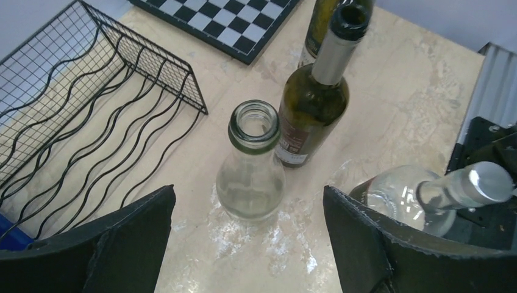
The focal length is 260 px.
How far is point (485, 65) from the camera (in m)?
0.547
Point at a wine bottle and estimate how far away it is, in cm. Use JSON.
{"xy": [322, 18], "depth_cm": 33.2}
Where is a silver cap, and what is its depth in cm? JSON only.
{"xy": [487, 183], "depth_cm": 20.4}
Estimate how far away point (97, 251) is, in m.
0.077
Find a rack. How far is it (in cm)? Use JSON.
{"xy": [97, 88], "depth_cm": 47.9}
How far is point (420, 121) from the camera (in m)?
0.498
